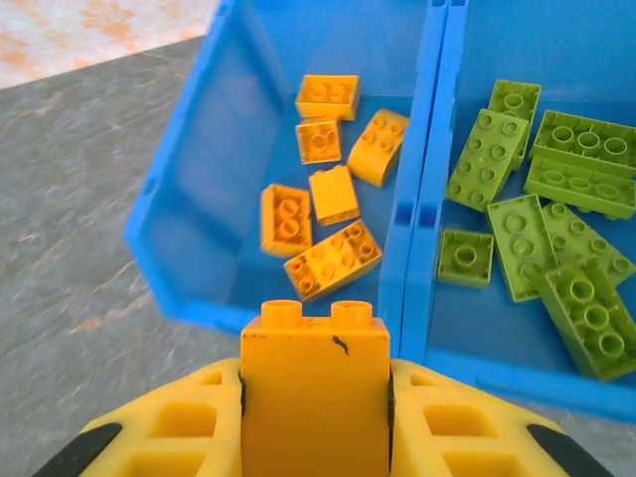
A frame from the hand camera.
**Question:** Moving the green brick near (482,171) which way, right or left, would make it more off-centre in the picture?
**Answer:** Right

**Question:** If I flick the blue bin near (500,345) sideways toward whichever left-or-right border of the image is farthest, does it go left or right?
**Answer:** Left

**Question:** Sliding the green lego near (586,308) straight sideways in the image until it meets the green brick near (482,171), which direction would it travel: left or right?
**Answer:** Left

**Question:** Does the green lego near (586,308) come after or before the image centre in a right-to-left scan?
**Answer:** Before

